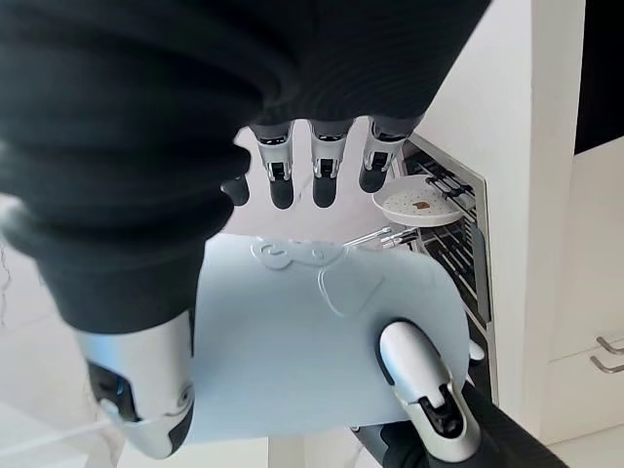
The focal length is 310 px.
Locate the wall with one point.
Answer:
[265, 216]

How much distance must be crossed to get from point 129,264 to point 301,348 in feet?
0.285

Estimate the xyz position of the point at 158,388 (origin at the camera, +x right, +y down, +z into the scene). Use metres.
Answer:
(-0.035, 0.035, 0.077)

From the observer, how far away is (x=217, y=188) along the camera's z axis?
6.7 cm

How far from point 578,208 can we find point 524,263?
86mm

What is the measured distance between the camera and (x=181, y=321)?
75mm

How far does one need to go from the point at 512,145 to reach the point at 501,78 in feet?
0.228

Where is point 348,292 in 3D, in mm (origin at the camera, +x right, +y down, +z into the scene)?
(23, 19, 135)

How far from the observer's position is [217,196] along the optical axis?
68 millimetres

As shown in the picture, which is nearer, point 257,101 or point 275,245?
point 257,101

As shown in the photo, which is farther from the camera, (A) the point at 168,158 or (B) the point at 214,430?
(B) the point at 214,430

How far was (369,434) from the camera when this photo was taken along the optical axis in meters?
0.169

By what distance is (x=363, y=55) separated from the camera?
0.064 metres

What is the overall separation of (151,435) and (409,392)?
0.093 metres

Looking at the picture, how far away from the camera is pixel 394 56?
0.065 m

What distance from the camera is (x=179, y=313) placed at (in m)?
0.073

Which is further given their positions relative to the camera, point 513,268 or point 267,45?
point 513,268

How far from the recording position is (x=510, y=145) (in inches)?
13.20
